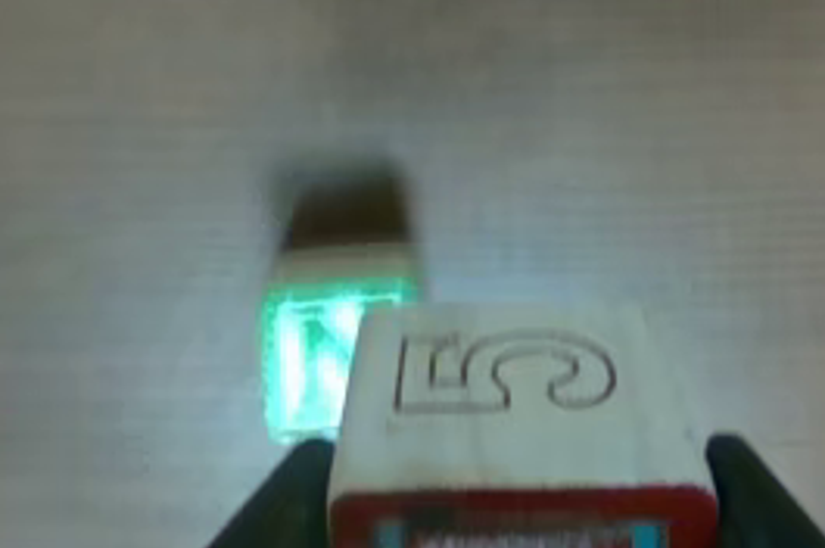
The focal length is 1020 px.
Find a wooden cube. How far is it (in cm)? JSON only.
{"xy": [524, 515], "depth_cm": 7.7}
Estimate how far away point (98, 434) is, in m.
0.220
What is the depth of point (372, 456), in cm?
8.2
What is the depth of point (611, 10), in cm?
22.0
